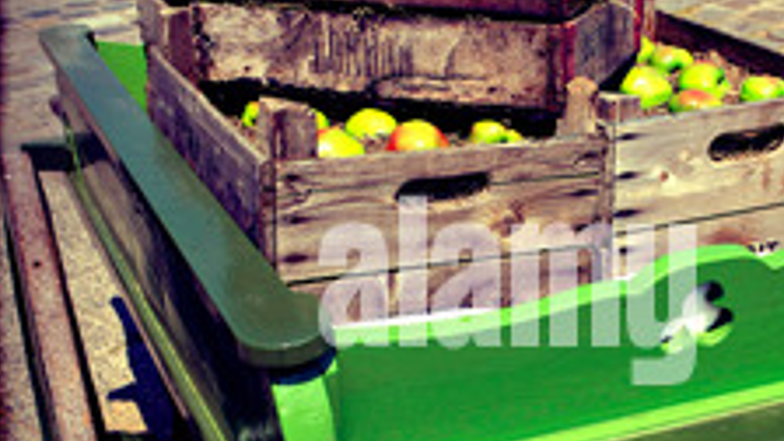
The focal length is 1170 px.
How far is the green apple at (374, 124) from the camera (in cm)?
254.1
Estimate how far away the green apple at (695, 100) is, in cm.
255.5
